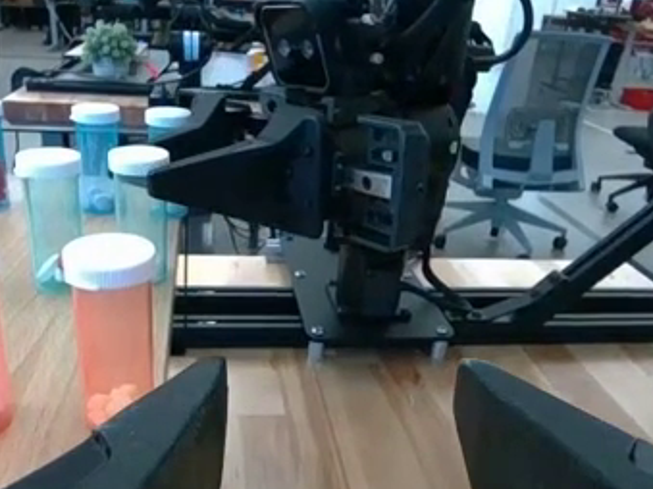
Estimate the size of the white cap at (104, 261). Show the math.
True span ~ 2.5 cm
Endpoints: (62, 261), (155, 261)
Apparent span = 155 - 62 = 93 px
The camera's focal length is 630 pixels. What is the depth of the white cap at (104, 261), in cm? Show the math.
Depth = focal length * true span / apparent span = 630 * 2.5 / 93 = 16.9 cm
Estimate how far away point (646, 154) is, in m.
3.537
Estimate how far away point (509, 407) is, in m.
0.086
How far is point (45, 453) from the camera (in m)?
0.190
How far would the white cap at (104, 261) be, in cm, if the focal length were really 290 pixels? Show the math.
Depth = focal length * true span / apparent span = 290 * 2.5 / 93 = 7.8 cm
